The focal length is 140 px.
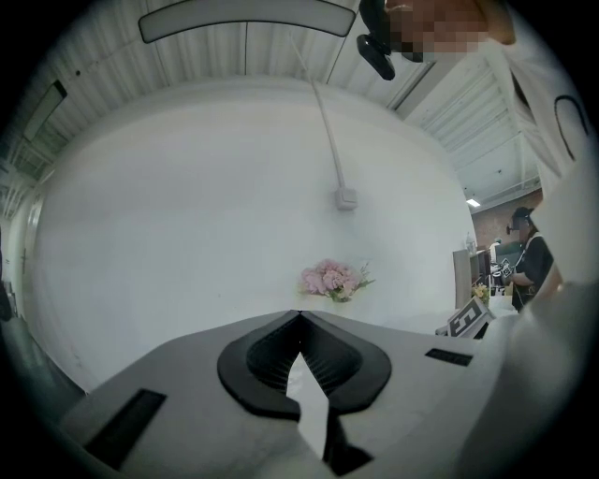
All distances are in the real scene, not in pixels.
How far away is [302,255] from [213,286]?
0.344 metres

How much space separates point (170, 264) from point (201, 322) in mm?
244

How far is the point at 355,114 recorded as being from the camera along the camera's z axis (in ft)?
2.708

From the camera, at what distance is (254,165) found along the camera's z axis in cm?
56.5

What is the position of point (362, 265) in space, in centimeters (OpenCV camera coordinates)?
(27.4, 11.2, 58.1)

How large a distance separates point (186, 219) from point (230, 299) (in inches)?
13.87

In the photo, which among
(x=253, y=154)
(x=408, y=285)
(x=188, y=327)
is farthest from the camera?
(x=408, y=285)

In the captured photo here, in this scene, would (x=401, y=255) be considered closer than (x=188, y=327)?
No

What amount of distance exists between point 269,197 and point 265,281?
0.324 meters

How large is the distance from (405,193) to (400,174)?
0.143 m

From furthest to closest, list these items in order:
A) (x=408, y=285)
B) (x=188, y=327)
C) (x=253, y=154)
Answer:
(x=408, y=285)
(x=253, y=154)
(x=188, y=327)

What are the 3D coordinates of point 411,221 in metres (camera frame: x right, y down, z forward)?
(0.665, -0.110, 0.711)

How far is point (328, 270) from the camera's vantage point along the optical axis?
357 millimetres

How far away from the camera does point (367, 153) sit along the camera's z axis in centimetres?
73.7

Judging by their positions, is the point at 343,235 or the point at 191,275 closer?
the point at 191,275

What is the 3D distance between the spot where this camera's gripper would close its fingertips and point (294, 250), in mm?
421

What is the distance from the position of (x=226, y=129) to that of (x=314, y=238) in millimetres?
721

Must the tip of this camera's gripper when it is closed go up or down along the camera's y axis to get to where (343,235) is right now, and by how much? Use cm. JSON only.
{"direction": "up", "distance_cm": 7.2}

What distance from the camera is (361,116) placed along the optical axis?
2.757 feet

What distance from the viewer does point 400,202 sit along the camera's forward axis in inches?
28.15

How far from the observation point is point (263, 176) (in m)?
0.563

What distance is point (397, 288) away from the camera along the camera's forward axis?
60.0 centimetres

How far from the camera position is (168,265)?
41.5 cm

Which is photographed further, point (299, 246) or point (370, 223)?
point (370, 223)

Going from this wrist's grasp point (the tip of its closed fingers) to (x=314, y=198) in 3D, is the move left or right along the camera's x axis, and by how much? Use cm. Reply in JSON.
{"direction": "right", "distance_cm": 5.8}

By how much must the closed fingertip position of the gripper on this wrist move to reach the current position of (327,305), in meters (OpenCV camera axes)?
(0.098, 0.202, 0.402)

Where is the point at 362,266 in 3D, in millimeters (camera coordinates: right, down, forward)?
(274, 116, 580)
